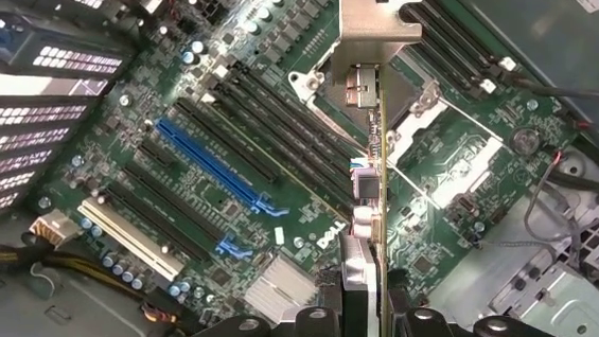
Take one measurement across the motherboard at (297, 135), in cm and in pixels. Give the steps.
Physical size ≈ 29.0 cm
Opposite edges: (156, 18), (454, 266)
Size in the image = √((454 - 156)² + (266 - 18)²) = 388 px
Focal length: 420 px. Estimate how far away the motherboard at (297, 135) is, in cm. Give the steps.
Distance from the camera = focal length · physical size / size in the image = 420 · 29.0 / 388 = 31.4 cm
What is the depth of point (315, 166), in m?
0.310
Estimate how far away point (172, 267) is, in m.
0.308
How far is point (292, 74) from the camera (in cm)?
30.2
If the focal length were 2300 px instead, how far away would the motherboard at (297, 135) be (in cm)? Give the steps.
Distance from the camera = focal length · physical size / size in the image = 2300 · 29.0 / 388 = 171.9 cm
